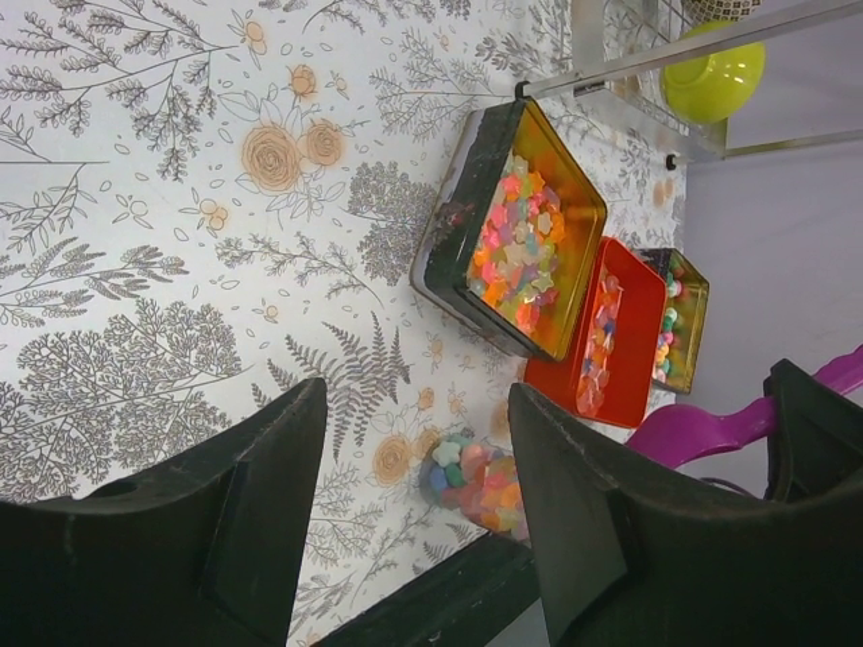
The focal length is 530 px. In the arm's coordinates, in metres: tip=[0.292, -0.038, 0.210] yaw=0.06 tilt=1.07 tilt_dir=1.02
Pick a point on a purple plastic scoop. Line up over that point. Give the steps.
Purple plastic scoop: at (678, 434)
Where the gripper would land: (158, 342)
Error right in the picture ~ 0.265 m
Error up in the picture ~ -0.067 m
Picture right, in the arm's axes = (cos(yaw), sin(yaw)) = (cos(0.06), sin(0.06)) = (0.998, 0.060)
Picture up, in the arm's axes = (-sin(yaw), cos(yaw)) = (-0.060, 0.998)
Move = error right * picture right + error up * picture up = 0.265 * (0.998, 0.060) + (-0.067) * (-0.060, 0.998) = (0.268, -0.051) m
Target = tip + move = (0.292, -0.038) + (0.268, -0.051) = (0.560, -0.089) m
Length of the move = sqrt(0.268**2 + (-0.051)**2) = 0.273 m
Lined up before moving (within 0.02 m)? 0.273 >= 0.02, so no
